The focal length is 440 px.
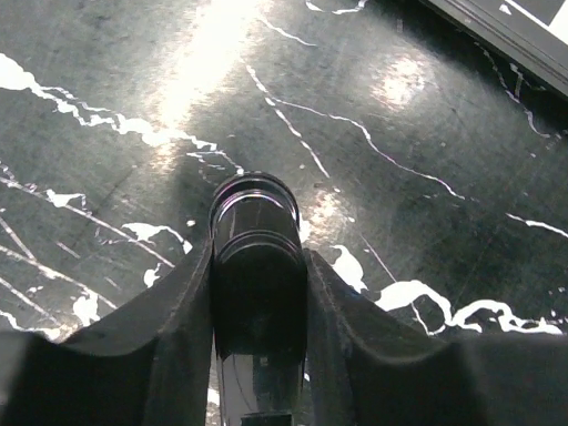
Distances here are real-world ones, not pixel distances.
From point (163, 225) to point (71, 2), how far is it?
0.089m

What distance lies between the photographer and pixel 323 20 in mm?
165

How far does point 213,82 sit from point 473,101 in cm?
10.6

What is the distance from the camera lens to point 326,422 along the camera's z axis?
10.1 centimetres

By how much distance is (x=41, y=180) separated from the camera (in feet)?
0.535

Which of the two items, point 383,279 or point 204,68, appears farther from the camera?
point 383,279

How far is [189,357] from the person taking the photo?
95 millimetres

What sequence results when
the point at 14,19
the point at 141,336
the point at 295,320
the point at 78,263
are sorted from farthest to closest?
the point at 78,263
the point at 14,19
the point at 295,320
the point at 141,336

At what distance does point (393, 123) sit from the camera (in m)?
0.177

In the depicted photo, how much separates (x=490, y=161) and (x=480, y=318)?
72 millimetres

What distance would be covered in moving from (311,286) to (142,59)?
0.106 meters

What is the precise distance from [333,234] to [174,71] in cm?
9.1

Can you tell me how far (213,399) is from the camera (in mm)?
193

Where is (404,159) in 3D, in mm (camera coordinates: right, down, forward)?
(50, -22, 181)

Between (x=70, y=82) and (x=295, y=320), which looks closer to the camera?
(x=295, y=320)

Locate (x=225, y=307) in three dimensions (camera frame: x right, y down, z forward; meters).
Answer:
(-0.017, 0.027, 0.123)

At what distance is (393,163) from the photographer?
18.1 cm

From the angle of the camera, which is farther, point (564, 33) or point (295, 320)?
point (564, 33)

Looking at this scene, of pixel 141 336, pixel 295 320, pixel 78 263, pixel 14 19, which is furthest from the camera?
pixel 78 263

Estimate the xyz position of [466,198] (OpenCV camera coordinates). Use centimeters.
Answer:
(7.8, -0.6, 18.8)

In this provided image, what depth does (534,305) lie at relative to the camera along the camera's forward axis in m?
0.204

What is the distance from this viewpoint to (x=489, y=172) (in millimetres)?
187

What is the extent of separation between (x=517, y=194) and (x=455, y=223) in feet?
0.099
